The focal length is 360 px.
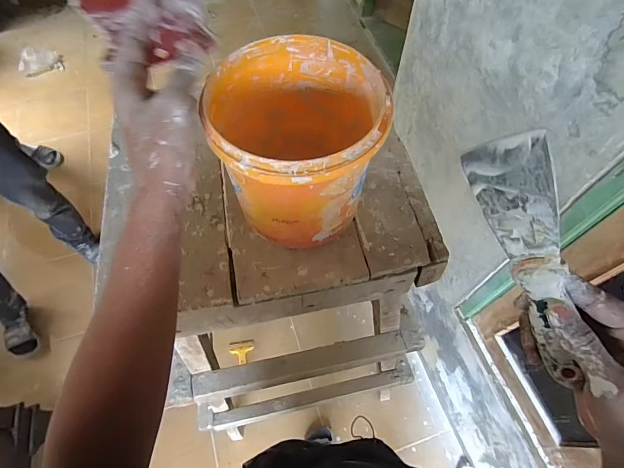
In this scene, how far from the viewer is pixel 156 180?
262 mm

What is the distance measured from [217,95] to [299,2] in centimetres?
260.2

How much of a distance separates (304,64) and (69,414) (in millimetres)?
367

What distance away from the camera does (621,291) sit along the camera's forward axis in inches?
22.40

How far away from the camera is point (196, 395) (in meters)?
0.655

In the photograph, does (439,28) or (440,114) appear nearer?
(439,28)

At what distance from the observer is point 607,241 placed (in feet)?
1.823

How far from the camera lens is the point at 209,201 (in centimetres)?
45.2

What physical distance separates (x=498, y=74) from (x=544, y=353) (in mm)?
562

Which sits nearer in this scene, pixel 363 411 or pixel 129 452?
pixel 129 452

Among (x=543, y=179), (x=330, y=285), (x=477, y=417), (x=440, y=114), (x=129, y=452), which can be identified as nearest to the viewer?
(x=543, y=179)

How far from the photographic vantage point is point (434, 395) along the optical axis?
1385 mm

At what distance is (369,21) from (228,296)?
98.33 inches

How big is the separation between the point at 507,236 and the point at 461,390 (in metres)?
1.112

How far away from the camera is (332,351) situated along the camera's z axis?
0.699 m

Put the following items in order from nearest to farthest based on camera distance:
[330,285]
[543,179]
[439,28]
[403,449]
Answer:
[543,179] → [330,285] → [439,28] → [403,449]

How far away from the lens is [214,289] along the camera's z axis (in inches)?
15.65

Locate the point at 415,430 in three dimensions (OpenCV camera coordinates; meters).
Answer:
(0.385, 0.732, 1.337)

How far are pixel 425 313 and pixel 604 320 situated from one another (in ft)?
3.565

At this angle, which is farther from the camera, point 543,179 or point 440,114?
point 440,114

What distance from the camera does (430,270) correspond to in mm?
440

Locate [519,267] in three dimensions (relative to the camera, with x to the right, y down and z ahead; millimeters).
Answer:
(146, 24, 253)

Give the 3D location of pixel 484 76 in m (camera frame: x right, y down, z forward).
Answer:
(0.328, -0.299, 0.682)
